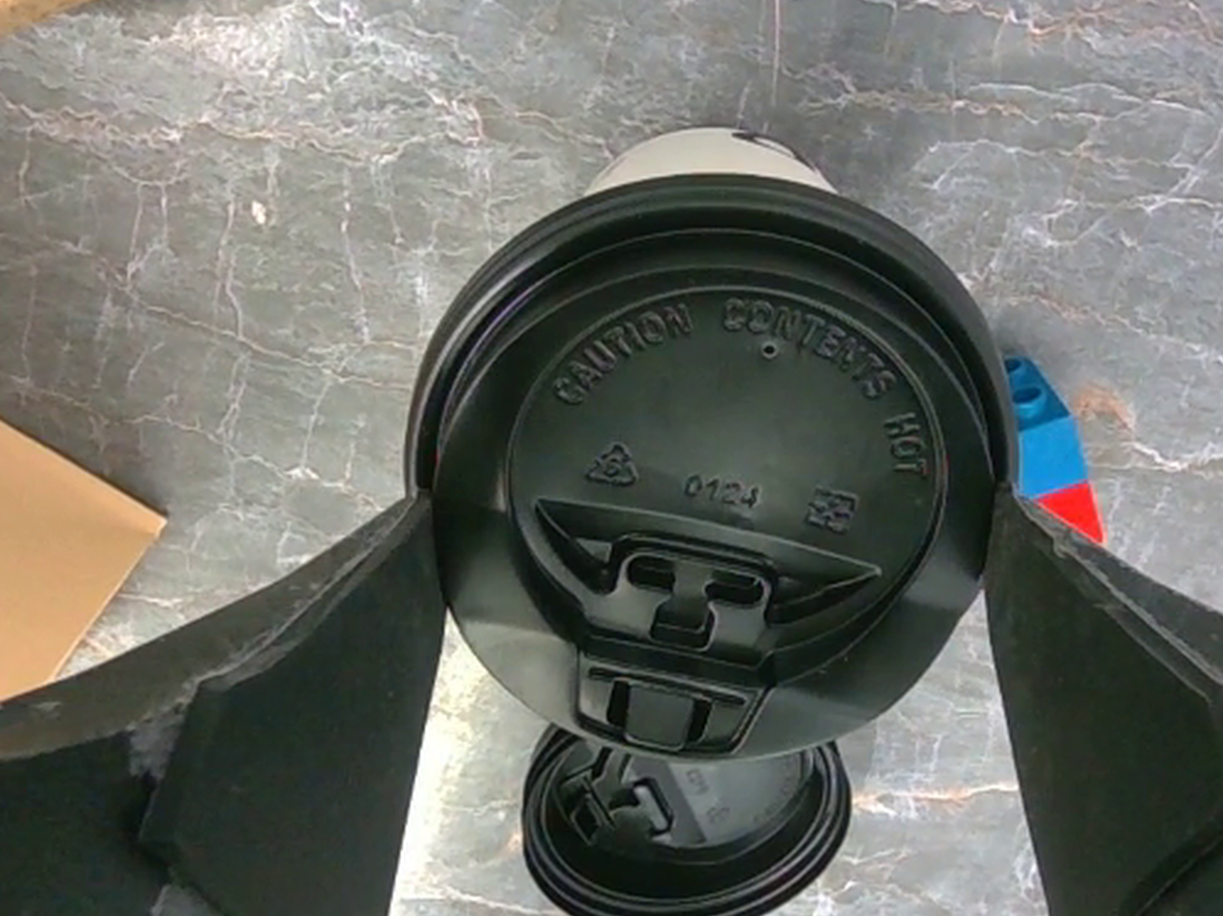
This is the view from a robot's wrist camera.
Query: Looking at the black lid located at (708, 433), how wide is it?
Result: 8.3 centimetres.
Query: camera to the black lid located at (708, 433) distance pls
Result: 14.1 centimetres.
